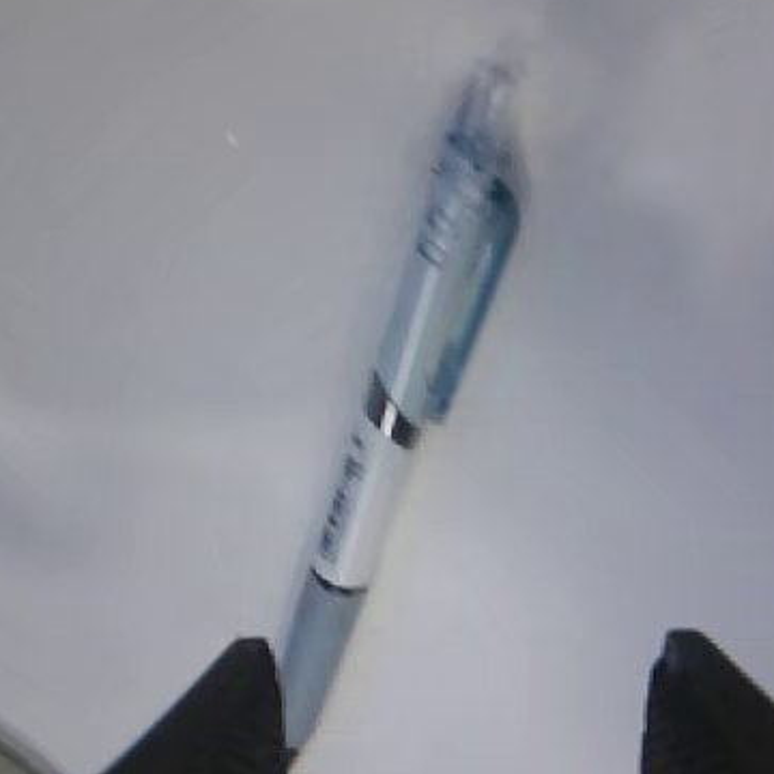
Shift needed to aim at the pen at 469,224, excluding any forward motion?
0.1 inches to the right / 1.4 inches up

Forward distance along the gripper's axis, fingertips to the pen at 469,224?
~2.8 inches

